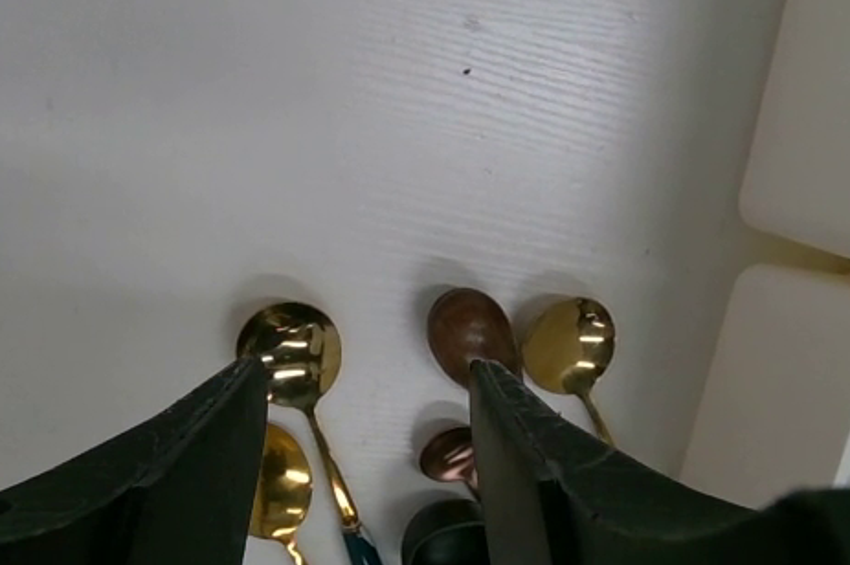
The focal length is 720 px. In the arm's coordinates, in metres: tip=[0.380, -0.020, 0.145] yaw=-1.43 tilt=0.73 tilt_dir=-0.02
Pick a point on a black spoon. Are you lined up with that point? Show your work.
Black spoon: pixel (445, 543)
Where the gripper would land, going straight down: (327, 283)
Gap right in the picture ≈ 0.044 m
Gap up in the picture ≈ -0.104 m
Picture right, in the arm's axes = (cos(yaw), sin(yaw)) = (cos(-1.43), sin(-1.43)) = (0.140, -0.990)
Picture up, in the arm's axes = (-sin(yaw), cos(yaw)) = (0.990, 0.140)
Move = gap right × picture right + gap up × picture up = 0.044 × (0.140, -0.990) + (-0.104) × (0.990, 0.140) = (-0.097, -0.058) m
Goal = tip + move = (0.380, -0.020) + (-0.097, -0.058) = (0.283, -0.078) m
Length of the move = √((-0.097)² + (-0.058)²) = 0.113 m
Lined up (within 0.02 m)? 0.113 ≥ 0.02, so no
